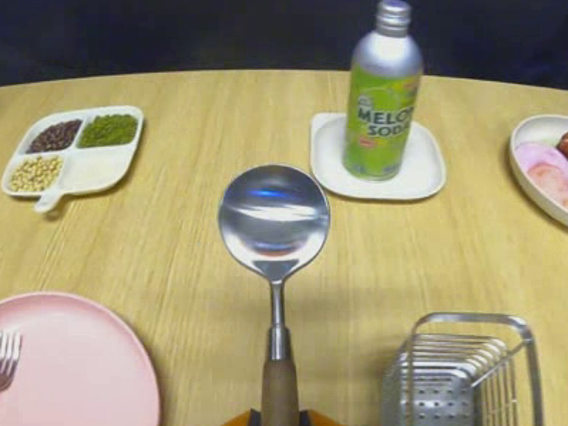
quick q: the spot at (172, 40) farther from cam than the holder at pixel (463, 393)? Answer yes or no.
Yes

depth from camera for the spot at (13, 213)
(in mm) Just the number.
451

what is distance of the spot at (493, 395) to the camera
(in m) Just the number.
0.289

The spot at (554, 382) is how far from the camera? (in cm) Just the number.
29.5

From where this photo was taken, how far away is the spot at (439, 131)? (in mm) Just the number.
528

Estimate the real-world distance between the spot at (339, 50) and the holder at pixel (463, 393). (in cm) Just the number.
59.4

